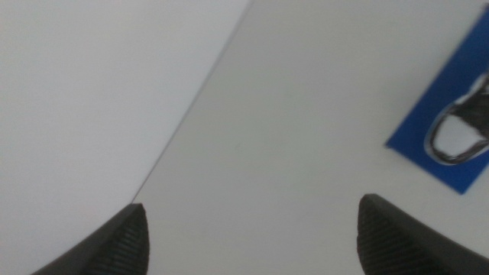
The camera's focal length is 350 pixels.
1. What's the distance between the gripper's fingertips and the shoe at (457, 137)? I need it in cm. Return JSON.
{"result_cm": 36}
